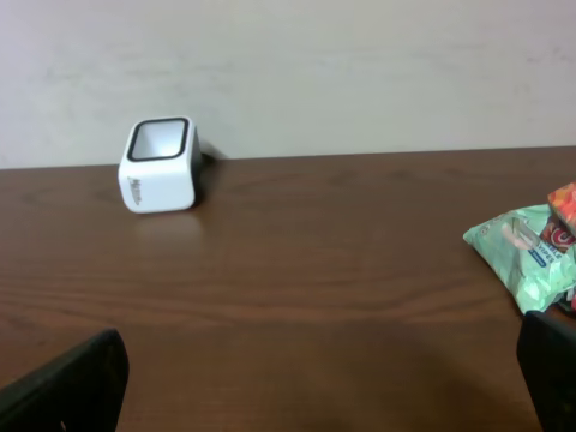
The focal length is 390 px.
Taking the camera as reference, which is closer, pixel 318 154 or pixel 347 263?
pixel 347 263

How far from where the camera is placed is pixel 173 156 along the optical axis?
0.49 metres

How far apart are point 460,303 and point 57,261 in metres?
0.41

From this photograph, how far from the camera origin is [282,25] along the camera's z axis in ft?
1.72

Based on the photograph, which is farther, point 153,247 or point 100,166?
point 100,166

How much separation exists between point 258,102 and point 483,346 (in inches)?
17.45

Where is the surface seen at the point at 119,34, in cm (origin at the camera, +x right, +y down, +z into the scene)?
(-23.4, -25.4, 55.4)

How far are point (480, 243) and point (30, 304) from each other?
16.89 inches

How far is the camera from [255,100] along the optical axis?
581 mm

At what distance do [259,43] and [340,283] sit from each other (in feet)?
1.19

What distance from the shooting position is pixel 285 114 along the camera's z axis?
1.927 feet

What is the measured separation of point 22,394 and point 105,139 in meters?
0.64

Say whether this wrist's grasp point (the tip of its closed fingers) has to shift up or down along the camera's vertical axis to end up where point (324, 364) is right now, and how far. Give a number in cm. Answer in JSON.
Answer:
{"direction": "down", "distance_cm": 7.5}

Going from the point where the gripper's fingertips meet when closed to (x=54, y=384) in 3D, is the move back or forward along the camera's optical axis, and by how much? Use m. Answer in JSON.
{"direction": "back", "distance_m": 0.021}

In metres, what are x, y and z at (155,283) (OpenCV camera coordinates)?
(-0.127, 0.065, 0.384)

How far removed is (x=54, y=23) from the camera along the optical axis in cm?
55.6

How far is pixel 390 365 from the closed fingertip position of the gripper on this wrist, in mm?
210

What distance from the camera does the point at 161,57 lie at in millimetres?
563

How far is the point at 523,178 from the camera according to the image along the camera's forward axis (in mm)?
498

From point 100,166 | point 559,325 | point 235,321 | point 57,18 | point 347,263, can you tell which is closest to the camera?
point 559,325

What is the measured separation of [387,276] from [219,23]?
407 millimetres

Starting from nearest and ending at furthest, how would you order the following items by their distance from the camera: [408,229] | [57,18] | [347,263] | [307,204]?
[347,263]
[408,229]
[307,204]
[57,18]

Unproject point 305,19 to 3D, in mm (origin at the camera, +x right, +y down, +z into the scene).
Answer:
(24, -263, 518)

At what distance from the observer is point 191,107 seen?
597mm

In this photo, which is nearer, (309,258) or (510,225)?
(510,225)

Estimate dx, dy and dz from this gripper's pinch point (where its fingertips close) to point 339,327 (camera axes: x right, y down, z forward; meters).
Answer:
(0.036, 0.056, 0.221)

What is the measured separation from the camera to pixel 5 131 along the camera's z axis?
649 mm
